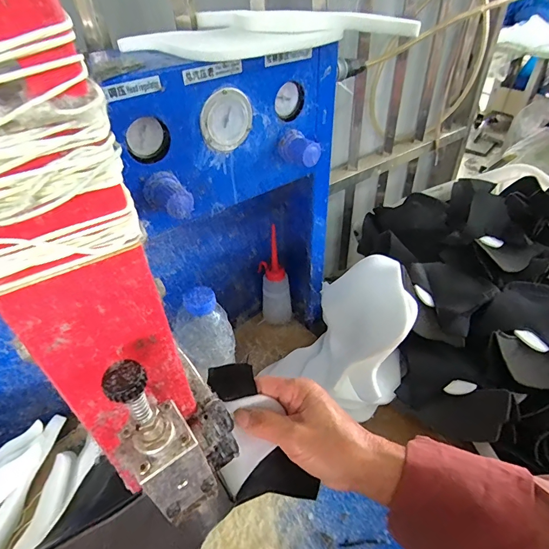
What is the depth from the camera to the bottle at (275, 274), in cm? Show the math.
Edge pixels: (272, 224), (283, 324)
Real size across the line of sight ≈ 17.0 cm
Apparent size = √((283 - 272)² + (324 - 224)²) = 101 px
Focal length ≈ 380 px
Depth = focal length × real size / apparent size = 380 × 17.0 / 101 = 64.0 cm
